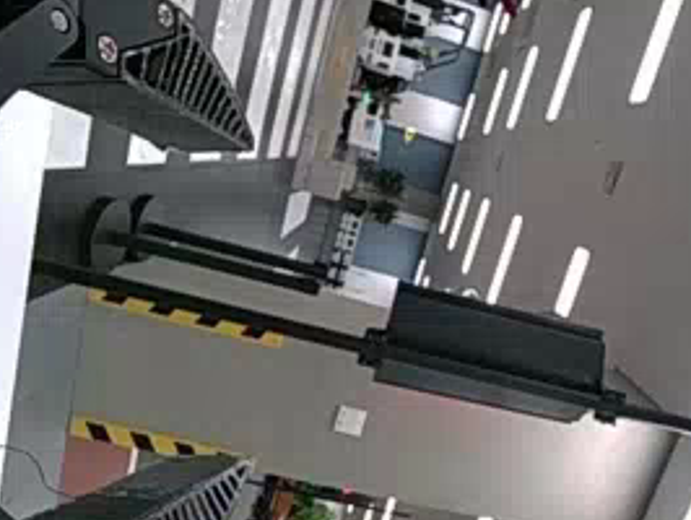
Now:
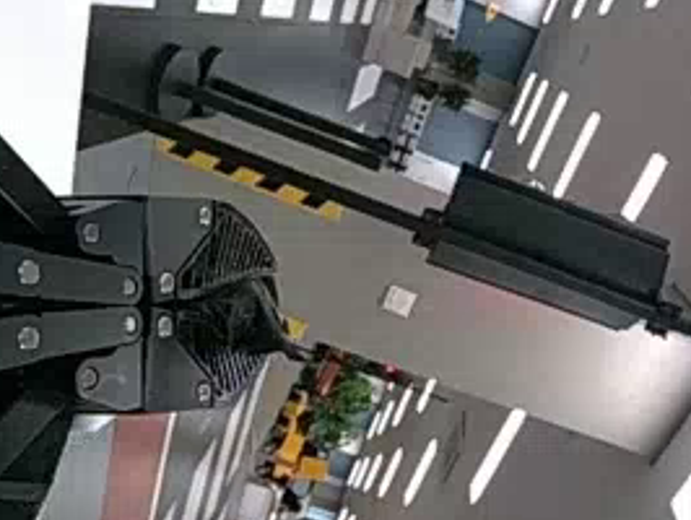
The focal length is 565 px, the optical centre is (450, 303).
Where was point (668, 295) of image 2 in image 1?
[612, 381]
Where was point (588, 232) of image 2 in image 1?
[525, 333]
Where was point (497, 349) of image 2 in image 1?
[454, 457]
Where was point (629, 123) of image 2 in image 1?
[551, 223]
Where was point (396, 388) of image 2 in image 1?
[355, 510]
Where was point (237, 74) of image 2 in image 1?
[170, 216]
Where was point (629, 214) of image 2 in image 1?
[562, 309]
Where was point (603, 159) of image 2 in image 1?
[531, 257]
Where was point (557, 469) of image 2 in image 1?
out of view
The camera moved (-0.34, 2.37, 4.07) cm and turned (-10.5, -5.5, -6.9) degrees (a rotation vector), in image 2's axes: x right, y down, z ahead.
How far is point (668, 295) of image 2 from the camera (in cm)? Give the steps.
Same point in image 1: (612, 381)
Lens distortion: small
Corrected for the turn = (612, 381) rotated by (10.5, 5.5, 6.9) degrees = (666, 301)
Parallax in y = 301 − 295 = 6 px, too small to triangulate
Estimated depth ≈ 313.9 cm
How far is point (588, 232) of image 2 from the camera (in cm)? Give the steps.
Same point in image 1: (525, 333)
Lens distortion: small
Corrected for the turn = (525, 333) rotated by (10.5, 5.5, 6.9) degrees = (584, 241)
Parallax in y = 241 − 232 = 9 px, too small to triangulate
Estimated depth ≈ 169.9 cm
